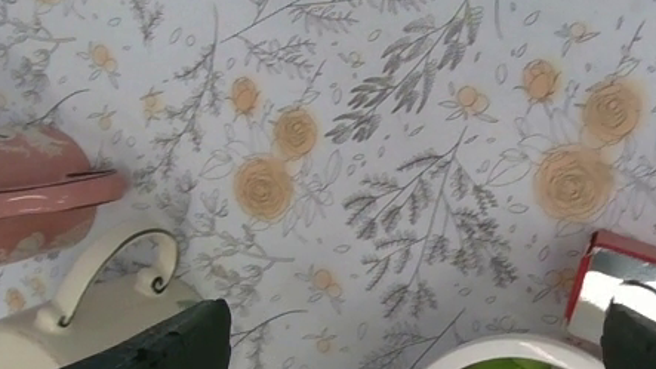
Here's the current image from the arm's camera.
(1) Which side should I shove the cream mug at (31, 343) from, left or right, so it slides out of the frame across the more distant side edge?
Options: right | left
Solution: left
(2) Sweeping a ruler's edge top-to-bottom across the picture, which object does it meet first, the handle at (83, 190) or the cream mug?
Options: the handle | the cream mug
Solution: the handle
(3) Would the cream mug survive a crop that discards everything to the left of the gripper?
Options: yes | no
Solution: no
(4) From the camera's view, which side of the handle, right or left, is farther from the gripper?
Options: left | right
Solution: left
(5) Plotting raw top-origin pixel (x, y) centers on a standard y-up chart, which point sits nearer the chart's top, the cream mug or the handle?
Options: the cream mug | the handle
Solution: the cream mug
